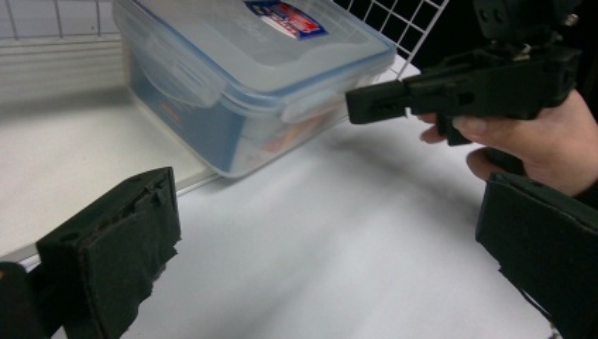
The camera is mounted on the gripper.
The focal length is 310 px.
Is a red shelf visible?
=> No.
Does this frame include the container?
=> Yes.
